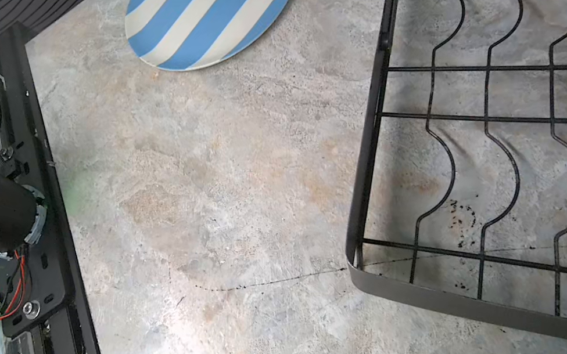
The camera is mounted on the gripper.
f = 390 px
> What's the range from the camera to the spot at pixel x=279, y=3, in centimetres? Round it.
Approx. 40 centimetres.
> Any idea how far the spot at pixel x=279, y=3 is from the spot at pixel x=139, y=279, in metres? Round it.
Approx. 0.28 metres.
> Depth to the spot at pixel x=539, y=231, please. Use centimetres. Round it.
Approx. 27 centimetres.
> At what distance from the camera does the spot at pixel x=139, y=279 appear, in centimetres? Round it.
Approx. 32 centimetres.
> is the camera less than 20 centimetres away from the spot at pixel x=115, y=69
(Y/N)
N.
